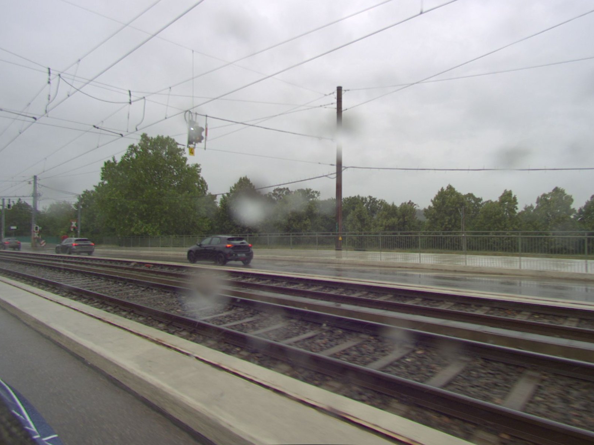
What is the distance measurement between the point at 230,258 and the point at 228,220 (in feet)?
161

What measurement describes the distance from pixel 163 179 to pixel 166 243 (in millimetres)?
8260

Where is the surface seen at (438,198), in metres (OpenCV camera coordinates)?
(24.82, -4.01, 64.03)

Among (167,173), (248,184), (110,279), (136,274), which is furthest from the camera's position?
(248,184)

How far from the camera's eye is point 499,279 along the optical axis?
13847 millimetres

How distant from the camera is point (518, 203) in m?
63.7

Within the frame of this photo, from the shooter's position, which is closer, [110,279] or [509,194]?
[110,279]

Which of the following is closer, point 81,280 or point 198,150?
point 81,280

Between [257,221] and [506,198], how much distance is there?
44036mm

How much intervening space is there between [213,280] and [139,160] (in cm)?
4104

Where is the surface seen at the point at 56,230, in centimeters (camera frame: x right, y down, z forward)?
(-4652, 151, 7410)

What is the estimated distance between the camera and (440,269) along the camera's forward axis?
1545 cm

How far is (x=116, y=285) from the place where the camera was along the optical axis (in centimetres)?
1074

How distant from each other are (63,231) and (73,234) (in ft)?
66.6

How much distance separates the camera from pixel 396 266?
1686cm

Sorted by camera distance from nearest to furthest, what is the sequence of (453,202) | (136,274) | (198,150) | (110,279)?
(110,279)
(136,274)
(198,150)
(453,202)

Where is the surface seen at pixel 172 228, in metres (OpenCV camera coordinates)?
(-15.65, 0.77, 47.21)

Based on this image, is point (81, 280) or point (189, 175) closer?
point (81, 280)

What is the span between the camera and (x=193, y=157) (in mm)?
18130

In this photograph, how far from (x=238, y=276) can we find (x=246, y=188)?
54.3 m

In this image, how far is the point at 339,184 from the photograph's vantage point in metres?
25.6

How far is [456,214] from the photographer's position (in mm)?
65688

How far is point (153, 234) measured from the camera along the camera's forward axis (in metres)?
44.2
